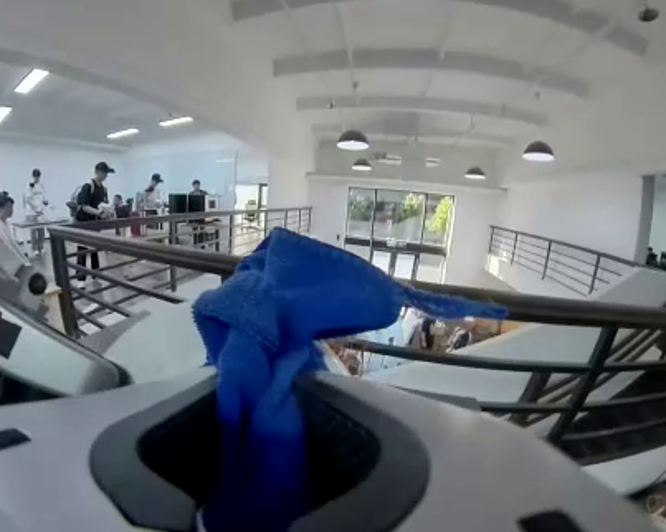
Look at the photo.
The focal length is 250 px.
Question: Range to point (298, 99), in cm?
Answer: It's 490.9 centimetres away.

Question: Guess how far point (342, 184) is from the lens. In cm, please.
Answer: Somewhere near 742.1 centimetres.

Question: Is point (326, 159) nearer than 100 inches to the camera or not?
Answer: No.

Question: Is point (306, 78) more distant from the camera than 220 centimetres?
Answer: Yes.

